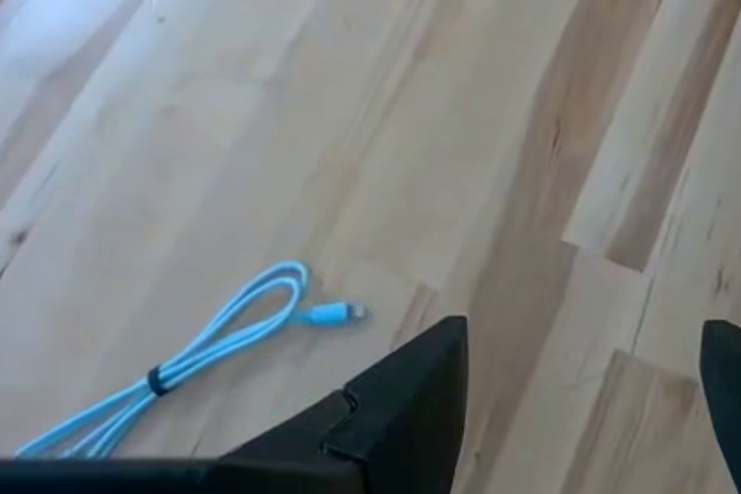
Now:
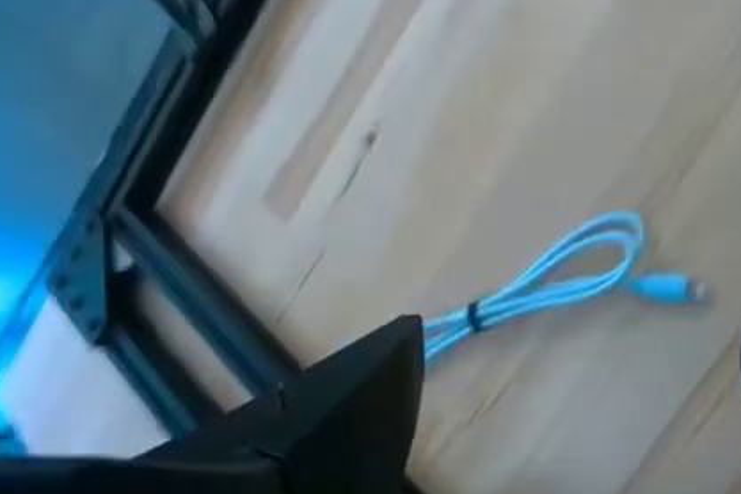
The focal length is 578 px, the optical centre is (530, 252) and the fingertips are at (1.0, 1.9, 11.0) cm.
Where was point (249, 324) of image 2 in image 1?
out of view
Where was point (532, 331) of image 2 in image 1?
[215, 383]
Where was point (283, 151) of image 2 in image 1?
out of view
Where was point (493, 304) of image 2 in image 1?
[176, 364]
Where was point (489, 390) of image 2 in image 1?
[180, 450]
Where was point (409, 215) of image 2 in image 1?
[71, 304]
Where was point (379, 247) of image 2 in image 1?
[34, 342]
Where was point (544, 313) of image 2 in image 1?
[227, 360]
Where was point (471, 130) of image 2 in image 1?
[136, 215]
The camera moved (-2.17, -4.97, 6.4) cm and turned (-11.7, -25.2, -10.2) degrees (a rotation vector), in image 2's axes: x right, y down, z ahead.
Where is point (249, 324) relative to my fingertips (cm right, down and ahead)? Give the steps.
Match in image 1: out of view, so can't triangulate
Depth ≈ 30.1 cm
Right of the camera = (x - centre x) · depth / focal length = (249 - 530) · 30.1 / 578 = -14.6 cm
Down from the camera = (y - centre y) · depth / focal length = (324 - 252) · 30.1 / 578 = 3.7 cm
From the fingertips = (right, down, depth) - fingertips = (-14.6, 3.7, 30.1) - (1.0, 1.9, 11.0) = (-15.6, 1.8, 19.1) cm
If I closed now, would that point be between the fingertips? no
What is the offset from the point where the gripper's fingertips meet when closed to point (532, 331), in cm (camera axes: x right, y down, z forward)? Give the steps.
Match in image 1: (215, 383)
Lens distortion: small
Without the rotation = (215, 383) rotated by (11.7, 25.2, 10.2) degrees = (492, 224)
Parallax in y = 224 - 331 = -107 px
Pixels from centre = 224 - 252 = -28 px
Depth = (focal length · move down - pixels from centre · move ahead) / parallax = (578 · (-4.97) - (-28) · 6.4) / (-107) = (-2872.66 - (-179.2)) / (-107) = -2693.46 / (-107) = 25.2 cm
Right of the camera = (x - centre x) · depth / focal length = (532 - 530) · 25.2 / 578 = 0.1 cm
Down from the camera = (y - centre y) · depth / focal length = (331 - 252) · 25.2 / 578 = 3.4 cm
From the fingertips = (right, down, depth) - fingertips = (0.1, 3.4, 25.2) - (1.0, 1.9, 11.0) = (-0.9, 1.5, 14.2) cm
If I closed now, would that point be between the fingertips? no
